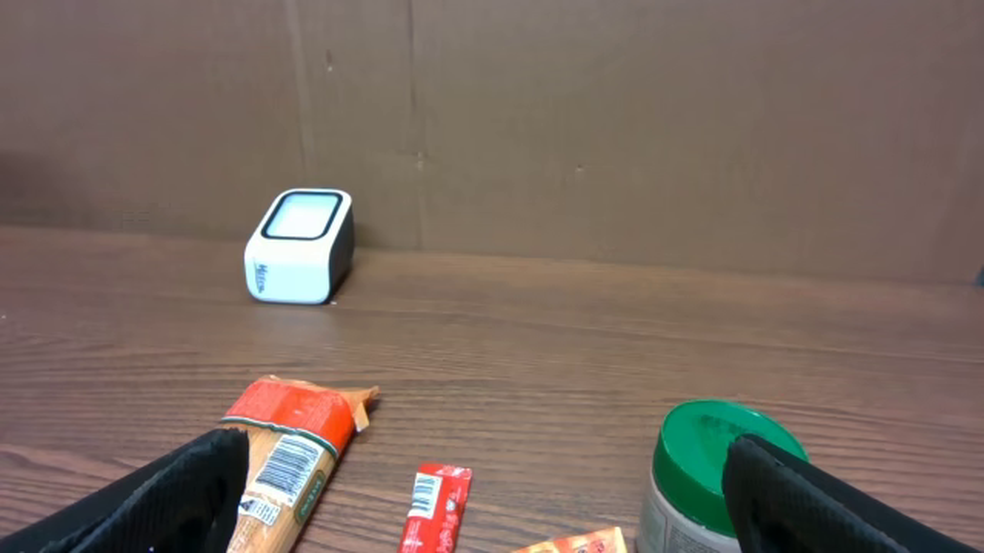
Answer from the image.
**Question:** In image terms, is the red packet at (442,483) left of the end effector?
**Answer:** yes

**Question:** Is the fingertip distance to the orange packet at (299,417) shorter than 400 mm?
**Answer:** yes

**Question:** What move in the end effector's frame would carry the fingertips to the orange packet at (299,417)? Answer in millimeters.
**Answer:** The hand-frame displacement from the fingertips to the orange packet at (299,417) is 123 mm left, 146 mm down and 181 mm forward.

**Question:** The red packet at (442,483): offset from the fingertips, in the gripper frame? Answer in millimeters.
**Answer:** In the end effector's own frame, reaching the red packet at (442,483) takes a move of 29 mm left, 170 mm down and 151 mm forward.

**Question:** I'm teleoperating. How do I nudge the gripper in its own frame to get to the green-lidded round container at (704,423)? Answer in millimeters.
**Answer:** Measured from the fingertips in the gripper's own frame, the green-lidded round container at (704,423) lies 105 mm right, 96 mm down and 119 mm forward.

